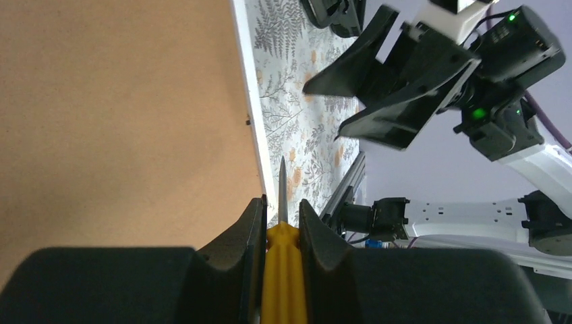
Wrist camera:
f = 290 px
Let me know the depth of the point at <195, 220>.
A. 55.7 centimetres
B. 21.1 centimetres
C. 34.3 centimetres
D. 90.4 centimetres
B. 21.1 centimetres
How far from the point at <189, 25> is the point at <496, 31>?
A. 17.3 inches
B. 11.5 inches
B. 11.5 inches
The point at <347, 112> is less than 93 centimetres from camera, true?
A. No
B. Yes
B. Yes
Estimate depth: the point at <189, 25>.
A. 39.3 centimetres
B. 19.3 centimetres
B. 19.3 centimetres
